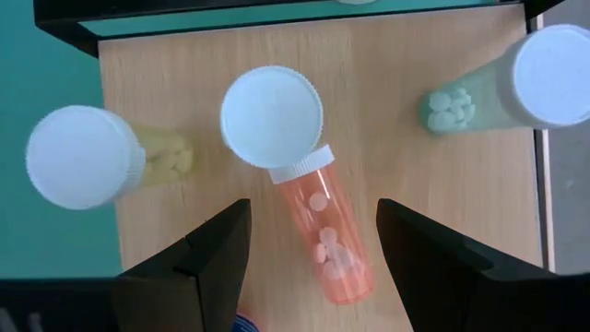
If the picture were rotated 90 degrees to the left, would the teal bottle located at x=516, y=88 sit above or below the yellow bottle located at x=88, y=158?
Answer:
above
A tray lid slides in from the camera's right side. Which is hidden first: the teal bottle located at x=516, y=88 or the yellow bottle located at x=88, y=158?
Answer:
the teal bottle
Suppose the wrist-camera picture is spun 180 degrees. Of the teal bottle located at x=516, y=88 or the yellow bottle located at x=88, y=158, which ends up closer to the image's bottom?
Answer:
the teal bottle
